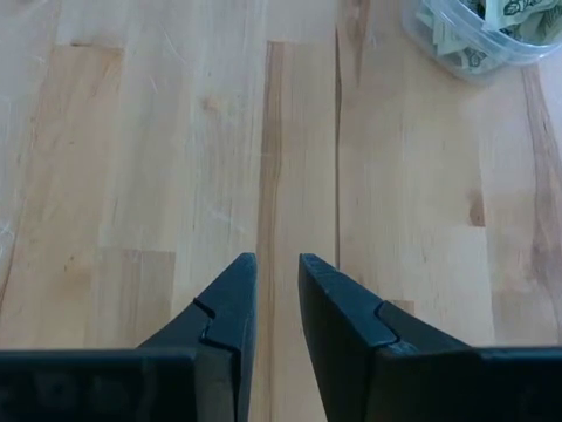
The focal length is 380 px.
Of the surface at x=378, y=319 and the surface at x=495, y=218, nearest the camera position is the surface at x=378, y=319.
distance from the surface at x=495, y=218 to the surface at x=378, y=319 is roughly 19.1 centimeters
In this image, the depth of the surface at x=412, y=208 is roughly 22.5 centimeters.
